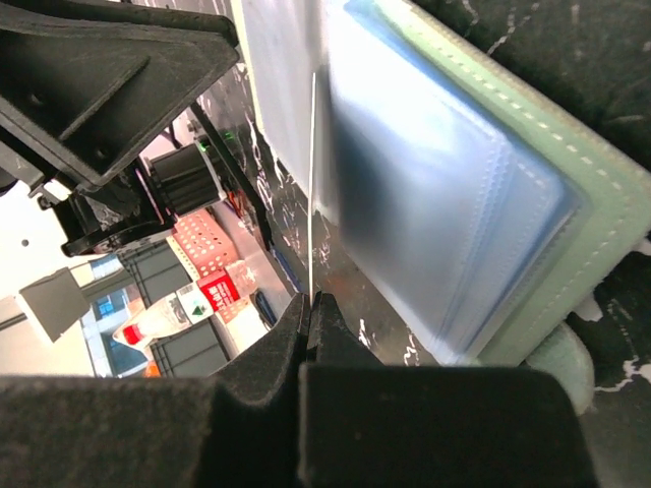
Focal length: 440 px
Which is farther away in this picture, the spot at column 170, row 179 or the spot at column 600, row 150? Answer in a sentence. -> I think the spot at column 170, row 179.
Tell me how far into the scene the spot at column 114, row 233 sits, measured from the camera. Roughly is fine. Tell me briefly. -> 0.38 meters, roughly.
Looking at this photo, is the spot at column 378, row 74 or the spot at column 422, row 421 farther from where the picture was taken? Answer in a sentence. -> The spot at column 378, row 74 is further away.
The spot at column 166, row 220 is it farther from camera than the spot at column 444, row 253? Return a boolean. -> True
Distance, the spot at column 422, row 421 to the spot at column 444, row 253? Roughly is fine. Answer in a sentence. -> I'd say 0.08 meters.
